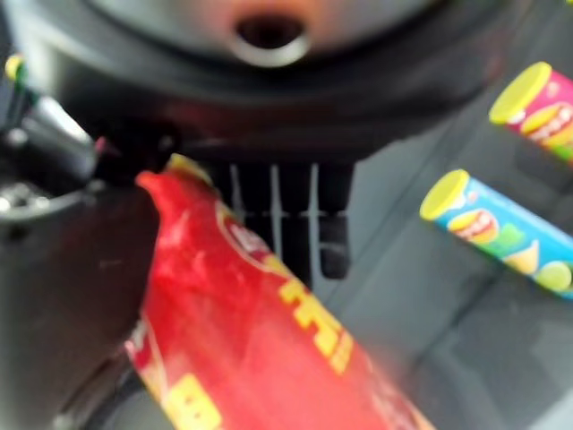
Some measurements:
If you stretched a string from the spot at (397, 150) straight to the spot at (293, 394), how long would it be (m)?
0.464
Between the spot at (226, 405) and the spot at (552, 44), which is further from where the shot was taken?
spot at (552, 44)
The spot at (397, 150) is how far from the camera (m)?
0.464
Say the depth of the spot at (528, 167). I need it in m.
0.422
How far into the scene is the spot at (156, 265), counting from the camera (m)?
0.083
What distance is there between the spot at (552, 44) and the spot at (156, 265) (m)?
0.604
